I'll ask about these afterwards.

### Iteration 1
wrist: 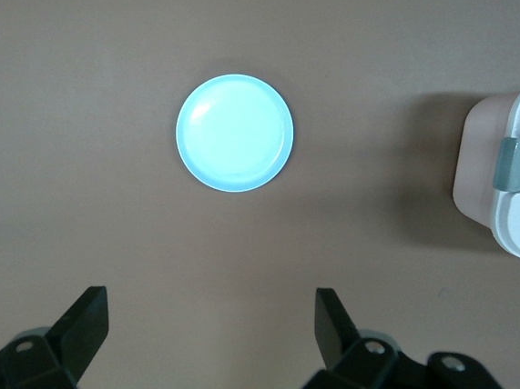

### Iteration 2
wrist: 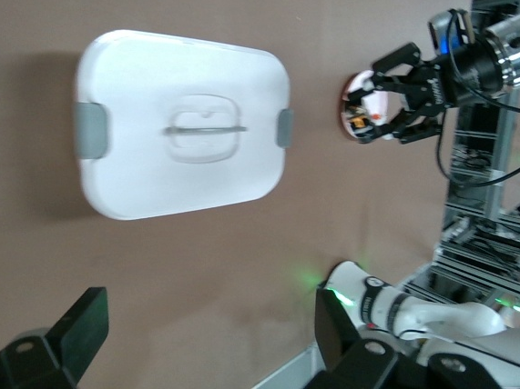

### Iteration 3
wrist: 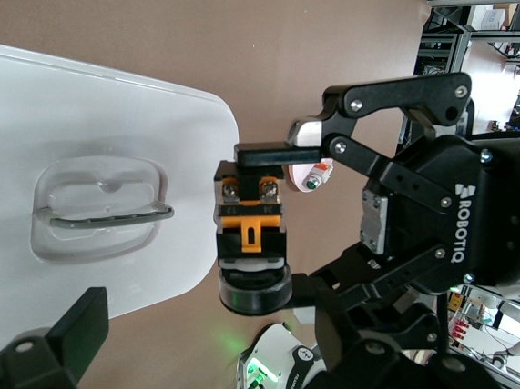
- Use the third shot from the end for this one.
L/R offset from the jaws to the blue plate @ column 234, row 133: 0.011 m right
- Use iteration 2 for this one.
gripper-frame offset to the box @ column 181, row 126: 0.062 m left, 0.101 m up, 0.326 m forward
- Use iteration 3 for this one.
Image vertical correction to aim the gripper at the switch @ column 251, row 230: Up
